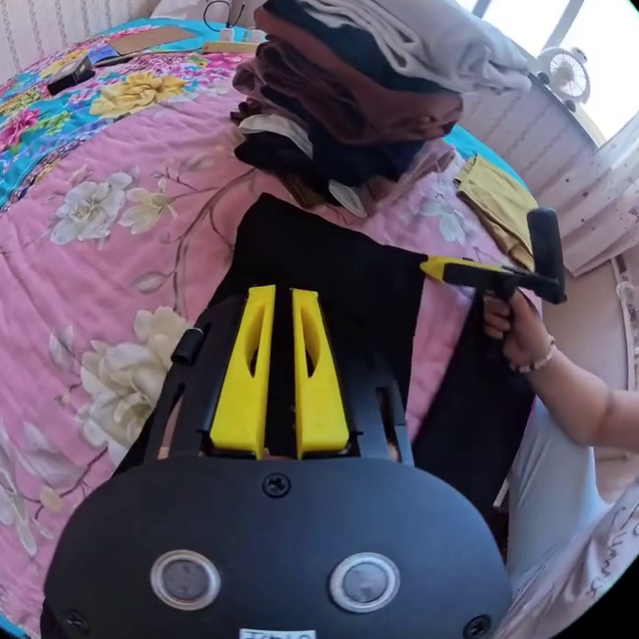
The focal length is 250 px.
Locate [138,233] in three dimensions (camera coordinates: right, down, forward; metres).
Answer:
(-0.220, -0.101, 0.243)

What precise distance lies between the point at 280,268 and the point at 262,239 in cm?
4.3

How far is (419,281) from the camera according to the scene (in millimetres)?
334

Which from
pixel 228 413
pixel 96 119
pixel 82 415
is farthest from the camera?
pixel 96 119

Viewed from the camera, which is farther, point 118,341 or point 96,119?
point 96,119

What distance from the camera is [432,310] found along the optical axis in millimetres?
337

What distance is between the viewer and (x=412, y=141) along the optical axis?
301 mm

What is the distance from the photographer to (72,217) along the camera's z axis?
214mm

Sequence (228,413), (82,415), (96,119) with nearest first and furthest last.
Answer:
1. (228,413)
2. (82,415)
3. (96,119)

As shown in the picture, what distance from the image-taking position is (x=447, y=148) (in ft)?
1.166

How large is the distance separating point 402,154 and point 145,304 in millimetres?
381

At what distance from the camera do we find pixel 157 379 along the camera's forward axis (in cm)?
21.9

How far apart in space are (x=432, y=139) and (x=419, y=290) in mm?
267

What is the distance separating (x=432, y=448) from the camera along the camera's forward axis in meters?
0.257

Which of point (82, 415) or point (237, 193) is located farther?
point (237, 193)

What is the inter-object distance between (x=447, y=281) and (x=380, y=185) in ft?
0.529

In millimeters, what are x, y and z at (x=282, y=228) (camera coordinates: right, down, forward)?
(-45, -112, 297)

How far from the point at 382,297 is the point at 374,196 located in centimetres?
14.7

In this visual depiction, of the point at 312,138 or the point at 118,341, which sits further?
the point at 312,138

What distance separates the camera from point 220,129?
1.073 ft

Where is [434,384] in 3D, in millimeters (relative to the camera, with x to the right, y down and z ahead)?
(146, 84, 303)

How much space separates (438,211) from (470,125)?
114.1 cm

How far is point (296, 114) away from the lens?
279mm
